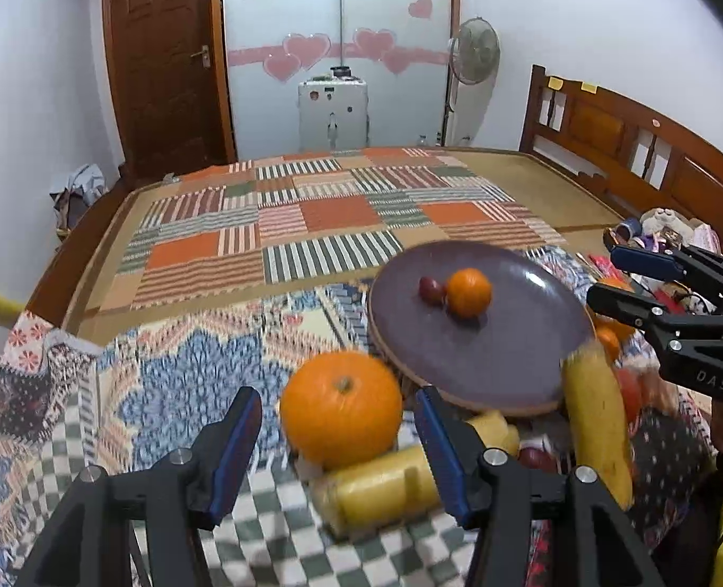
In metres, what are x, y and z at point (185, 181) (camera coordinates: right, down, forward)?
(-0.626, -0.414, 1.007)

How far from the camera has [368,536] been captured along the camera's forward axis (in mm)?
138

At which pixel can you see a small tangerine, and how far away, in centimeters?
[469,292], 23.8 centimeters

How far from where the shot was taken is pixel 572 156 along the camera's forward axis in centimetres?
122.9

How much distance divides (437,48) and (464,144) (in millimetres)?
725

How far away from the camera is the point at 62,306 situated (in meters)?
0.478

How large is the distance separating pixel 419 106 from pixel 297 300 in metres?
2.156

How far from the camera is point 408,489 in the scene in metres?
0.133

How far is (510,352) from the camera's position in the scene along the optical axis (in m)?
0.230

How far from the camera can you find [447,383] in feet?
0.653

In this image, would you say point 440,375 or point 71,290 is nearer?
point 440,375

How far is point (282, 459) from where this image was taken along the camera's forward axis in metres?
0.174

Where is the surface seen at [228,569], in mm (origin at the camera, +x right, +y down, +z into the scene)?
(-63, 136, 107)

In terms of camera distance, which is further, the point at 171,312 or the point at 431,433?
the point at 171,312

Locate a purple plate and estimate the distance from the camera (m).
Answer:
[498,350], 0.231 m

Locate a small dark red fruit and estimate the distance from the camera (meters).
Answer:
(432, 290), 0.265 meters

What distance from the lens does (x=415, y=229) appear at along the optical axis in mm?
754

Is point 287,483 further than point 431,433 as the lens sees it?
Yes

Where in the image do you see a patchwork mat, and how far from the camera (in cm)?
[318, 223], 75.7 cm

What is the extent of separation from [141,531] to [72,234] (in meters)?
0.782

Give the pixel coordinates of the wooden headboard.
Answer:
[631,144]

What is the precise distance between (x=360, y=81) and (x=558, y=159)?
42.74 inches

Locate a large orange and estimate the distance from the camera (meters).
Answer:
[342,409], 0.148 meters
